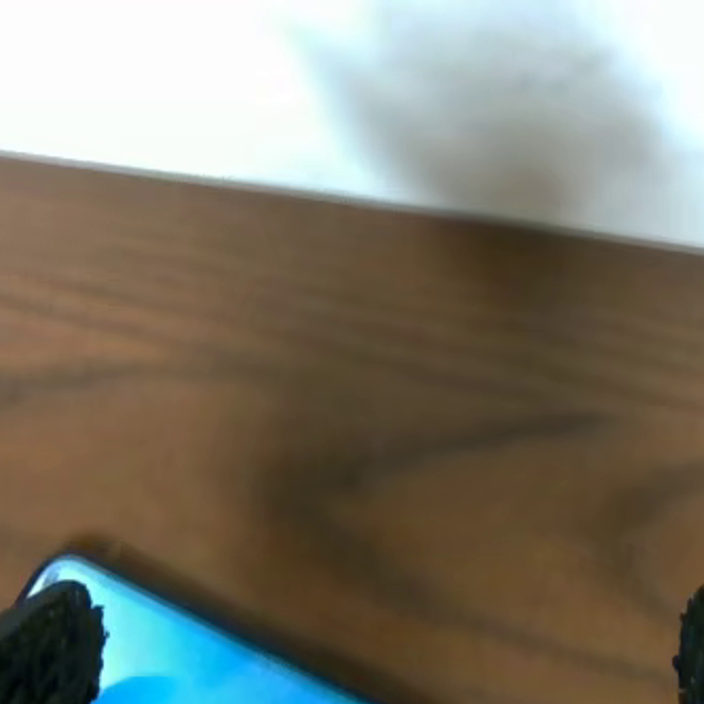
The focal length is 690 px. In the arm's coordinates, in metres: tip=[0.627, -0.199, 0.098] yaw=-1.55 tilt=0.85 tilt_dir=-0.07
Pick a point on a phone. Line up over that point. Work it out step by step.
Phone: pixel (225, 694)
Spot straight below the gripper: (356, 641)
Gap right in the picture: about -0.032 m
Gap up in the picture: about -0.012 m
Picture right, in the arm's axes = (cos(yaw), sin(yaw)) = (cos(-1.55), sin(-1.55)) = (0.021, -1.000)
Picture up, in the arm's axes = (-sin(yaw), cos(yaw)) = (1.000, 0.021)
Move = gap right * picture right + gap up * picture up = -0.032 * (0.021, -1.000) + (-0.012) * (1.000, 0.021) = (-0.013, 0.032) m
Goal = tip + move = (0.627, -0.199) + (-0.013, 0.032) = (0.614, -0.167) m
Length of the move = sqrt((-0.013)^2 + 0.032^2) = 0.035 m
Lined up before moving (within 0.02 m)? 0.035 >= 0.02, so no
